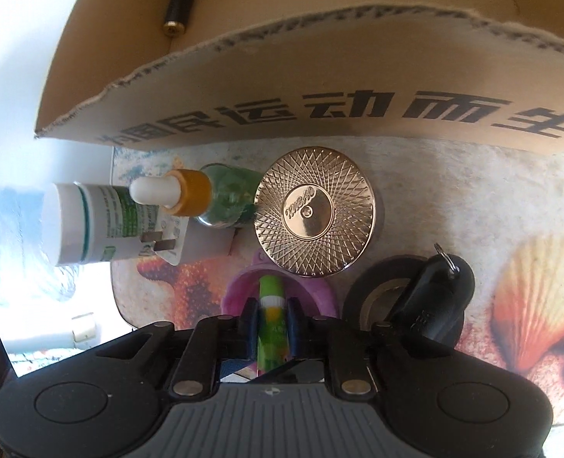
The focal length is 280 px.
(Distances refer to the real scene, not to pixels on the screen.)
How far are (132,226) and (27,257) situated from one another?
1.333 feet

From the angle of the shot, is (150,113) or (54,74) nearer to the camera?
(150,113)

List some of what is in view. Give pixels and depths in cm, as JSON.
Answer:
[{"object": "cardboard box", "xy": [313, 73], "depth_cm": 7.3}, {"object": "green glue stick", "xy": [271, 322], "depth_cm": 12.0}, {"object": "key fob", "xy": [429, 301], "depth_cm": 10.9}, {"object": "dark tube", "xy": [180, 5], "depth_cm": 19.7}]

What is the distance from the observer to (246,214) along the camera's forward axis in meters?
0.14

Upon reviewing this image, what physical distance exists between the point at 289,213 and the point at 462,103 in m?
0.08

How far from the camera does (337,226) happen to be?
0.12 m

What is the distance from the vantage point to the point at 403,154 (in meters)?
0.14

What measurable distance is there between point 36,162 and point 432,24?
0.82m

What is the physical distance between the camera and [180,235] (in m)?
0.15

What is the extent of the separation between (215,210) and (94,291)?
566 millimetres

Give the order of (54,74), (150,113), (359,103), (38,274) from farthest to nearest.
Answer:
(38,274), (54,74), (150,113), (359,103)

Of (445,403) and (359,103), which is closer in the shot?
(445,403)

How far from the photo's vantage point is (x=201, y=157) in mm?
203

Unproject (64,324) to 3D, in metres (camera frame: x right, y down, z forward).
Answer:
(-0.603, 0.264, 0.602)

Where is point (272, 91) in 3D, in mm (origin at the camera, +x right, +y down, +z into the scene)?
(-3, -47, 90)

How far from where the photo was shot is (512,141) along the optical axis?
97mm

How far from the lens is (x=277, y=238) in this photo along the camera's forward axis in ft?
0.42

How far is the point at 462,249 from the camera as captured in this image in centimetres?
12.7
